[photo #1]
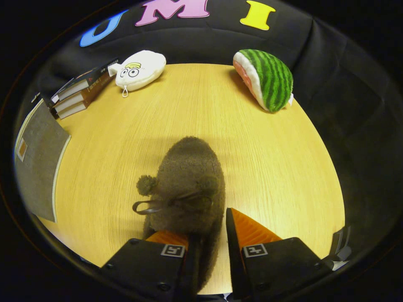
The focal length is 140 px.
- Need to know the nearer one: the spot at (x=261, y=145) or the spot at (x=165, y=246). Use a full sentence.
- Between the spot at (x=261, y=145) and the spot at (x=165, y=246), the lens is nearest to the spot at (x=165, y=246).
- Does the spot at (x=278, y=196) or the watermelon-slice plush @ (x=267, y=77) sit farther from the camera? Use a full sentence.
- When the spot at (x=278, y=196) and the watermelon-slice plush @ (x=267, y=77) are compared by camera distance, the farther is the watermelon-slice plush @ (x=267, y=77).
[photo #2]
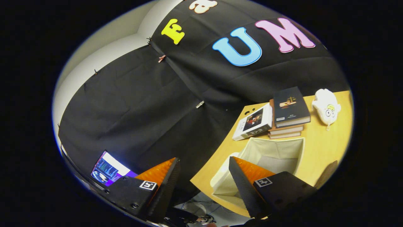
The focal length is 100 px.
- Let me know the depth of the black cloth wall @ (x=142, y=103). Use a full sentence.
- Measured from the camera, the black cloth wall @ (x=142, y=103) is 0.803 m away.
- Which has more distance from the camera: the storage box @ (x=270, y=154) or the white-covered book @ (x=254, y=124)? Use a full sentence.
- Seen from the camera, of the white-covered book @ (x=254, y=124) and the storage box @ (x=270, y=154) the further one is the white-covered book.
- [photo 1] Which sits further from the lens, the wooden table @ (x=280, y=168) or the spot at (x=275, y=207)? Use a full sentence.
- From the camera's viewpoint, the farther of the spot at (x=275, y=207) and the wooden table @ (x=280, y=168) is the wooden table @ (x=280, y=168).
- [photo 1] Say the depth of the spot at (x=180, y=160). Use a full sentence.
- The spot at (x=180, y=160) has a depth from the camera of 0.145 m.
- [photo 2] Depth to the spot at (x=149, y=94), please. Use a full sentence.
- The spot at (x=149, y=94) has a depth from the camera of 0.845 m.
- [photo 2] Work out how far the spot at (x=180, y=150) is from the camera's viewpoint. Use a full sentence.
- Along the camera's viewing axis, the spot at (x=180, y=150) is 0.905 m out.
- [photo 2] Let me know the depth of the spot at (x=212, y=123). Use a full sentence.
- The picture puts the spot at (x=212, y=123) at a depth of 1.093 m.
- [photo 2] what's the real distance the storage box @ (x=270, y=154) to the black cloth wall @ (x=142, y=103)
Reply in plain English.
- Straight-line distance, the storage box @ (x=270, y=154) to the black cloth wall @ (x=142, y=103): 0.996 m.
